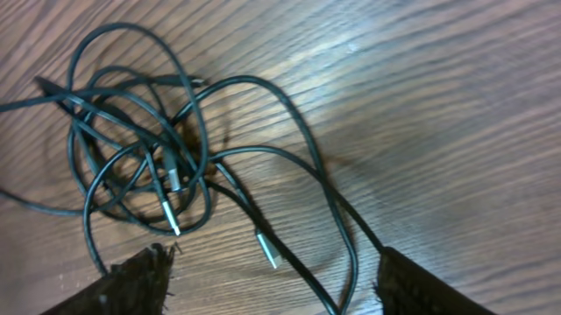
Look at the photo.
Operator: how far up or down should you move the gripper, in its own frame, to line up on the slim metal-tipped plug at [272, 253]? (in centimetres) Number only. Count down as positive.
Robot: 7.5
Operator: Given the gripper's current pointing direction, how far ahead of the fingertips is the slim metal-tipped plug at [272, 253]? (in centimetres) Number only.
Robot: 8.3
